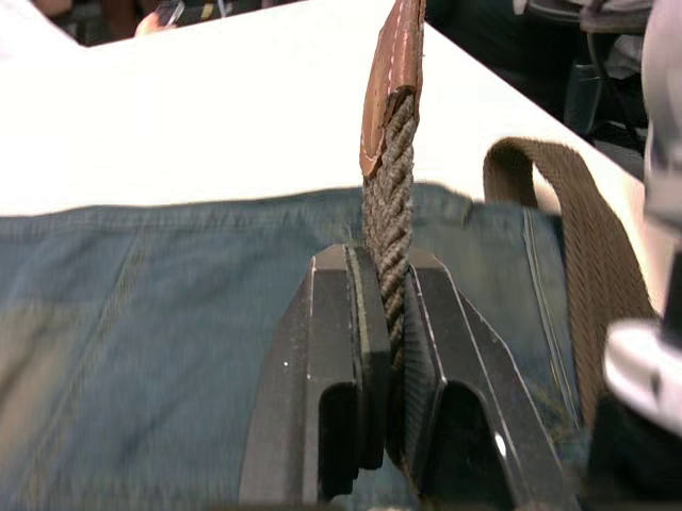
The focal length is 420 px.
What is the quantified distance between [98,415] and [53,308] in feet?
0.258

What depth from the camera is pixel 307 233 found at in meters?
0.261

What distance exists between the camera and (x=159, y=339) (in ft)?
0.732

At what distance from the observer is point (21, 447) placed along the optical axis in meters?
0.190

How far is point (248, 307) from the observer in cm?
23.2

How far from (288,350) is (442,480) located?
0.098 ft

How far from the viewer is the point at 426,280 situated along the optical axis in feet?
0.236

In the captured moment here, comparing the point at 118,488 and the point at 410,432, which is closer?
the point at 410,432

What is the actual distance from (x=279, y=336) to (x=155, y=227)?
24.1 cm

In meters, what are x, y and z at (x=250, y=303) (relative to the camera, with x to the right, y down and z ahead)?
(-0.049, 0.030, 0.234)

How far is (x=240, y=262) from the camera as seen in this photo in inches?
10.02

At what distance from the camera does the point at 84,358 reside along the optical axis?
21.9cm

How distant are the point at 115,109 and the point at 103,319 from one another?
0.298 metres

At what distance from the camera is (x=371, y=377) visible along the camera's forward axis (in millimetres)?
61

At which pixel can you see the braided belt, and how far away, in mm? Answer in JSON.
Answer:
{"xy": [389, 203], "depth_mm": 76}

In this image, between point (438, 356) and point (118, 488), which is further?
point (118, 488)

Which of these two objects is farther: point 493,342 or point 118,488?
point 118,488

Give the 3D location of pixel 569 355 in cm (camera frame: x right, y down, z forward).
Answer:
(9.8, 4.4, 17.8)
